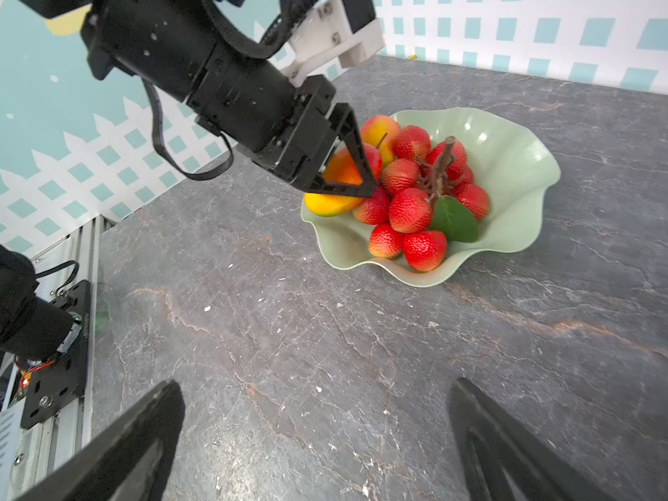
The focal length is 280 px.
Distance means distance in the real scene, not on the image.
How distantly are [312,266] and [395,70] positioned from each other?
45.6 cm

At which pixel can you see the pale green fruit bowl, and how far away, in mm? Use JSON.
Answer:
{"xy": [519, 182], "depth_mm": 265}

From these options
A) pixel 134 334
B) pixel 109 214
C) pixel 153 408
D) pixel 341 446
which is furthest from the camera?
pixel 109 214

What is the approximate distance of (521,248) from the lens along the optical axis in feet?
0.701

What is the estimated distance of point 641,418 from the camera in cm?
19.1

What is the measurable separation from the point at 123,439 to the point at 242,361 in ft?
0.758

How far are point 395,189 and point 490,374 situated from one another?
0.164 m

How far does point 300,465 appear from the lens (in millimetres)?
220

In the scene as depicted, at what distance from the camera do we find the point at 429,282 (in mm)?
216

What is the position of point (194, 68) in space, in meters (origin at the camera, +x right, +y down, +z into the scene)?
(-0.082, -0.100, 0.155)

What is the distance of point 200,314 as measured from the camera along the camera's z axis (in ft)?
1.099

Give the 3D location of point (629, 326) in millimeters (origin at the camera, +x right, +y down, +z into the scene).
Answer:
(211, 51, 220)

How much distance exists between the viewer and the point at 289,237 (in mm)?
371

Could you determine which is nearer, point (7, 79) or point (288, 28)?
point (288, 28)

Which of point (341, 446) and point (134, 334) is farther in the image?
point (134, 334)

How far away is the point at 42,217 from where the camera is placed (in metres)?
0.523

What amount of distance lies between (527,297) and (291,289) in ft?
0.731

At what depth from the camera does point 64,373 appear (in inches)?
12.87
